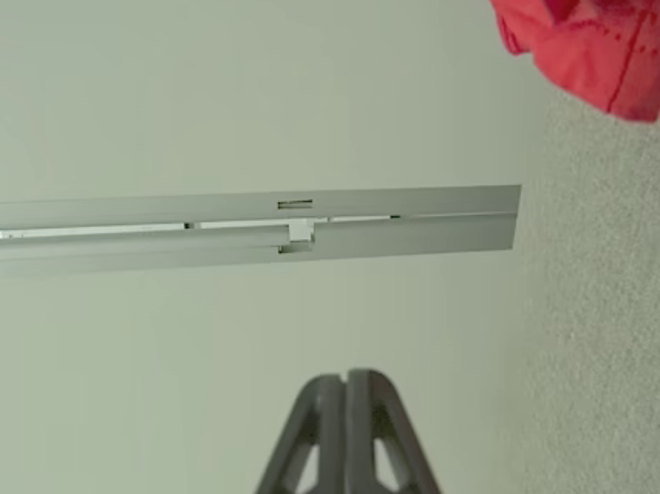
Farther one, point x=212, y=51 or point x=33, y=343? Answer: Point x=33, y=343, by depth.
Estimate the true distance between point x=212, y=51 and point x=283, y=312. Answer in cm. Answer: Close to 28.5 centimeters.
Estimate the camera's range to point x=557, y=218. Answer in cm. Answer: Its depth is about 34.6 centimeters.
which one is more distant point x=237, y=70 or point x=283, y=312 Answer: Point x=283, y=312 is more distant.
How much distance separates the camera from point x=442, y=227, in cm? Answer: Close to 80.7 centimeters.
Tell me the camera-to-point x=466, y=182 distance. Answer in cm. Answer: I'd estimate 78.5 centimeters.
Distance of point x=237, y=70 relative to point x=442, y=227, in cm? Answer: Close to 26.1 centimeters.
